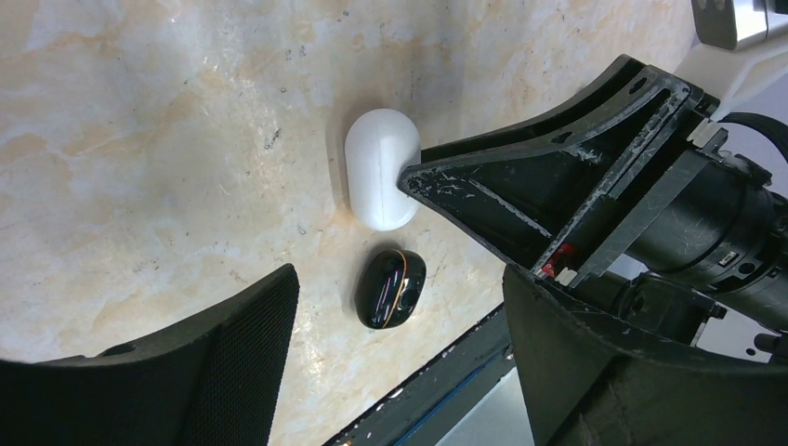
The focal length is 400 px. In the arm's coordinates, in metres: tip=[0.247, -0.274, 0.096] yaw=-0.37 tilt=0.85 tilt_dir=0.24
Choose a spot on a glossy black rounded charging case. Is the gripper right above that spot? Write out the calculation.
Glossy black rounded charging case: pixel (395, 273)
Where the gripper would land: (291, 212)
Offset right in the image ≈ 0.054 m
Offset up in the image ≈ -0.050 m
Image right, in the arm's axes = (cos(yaw), sin(yaw)) = (cos(-0.37), sin(-0.37)) = (0.932, -0.362)
Image up, in the arm's axes = (-sin(yaw), cos(yaw)) = (0.362, 0.932)
Move = offset right * image right + offset up * image up = 0.054 * (0.932, -0.362) + (-0.050) * (0.362, 0.932) = (0.032, -0.066) m
Goal = tip + move = (0.247, -0.274) + (0.032, -0.066) = (0.279, -0.340) m
Distance to move = sqrt(0.032^2 + (-0.066)^2) = 0.073 m
Lined up (within 0.02 m)? 0.073 >= 0.02, so no
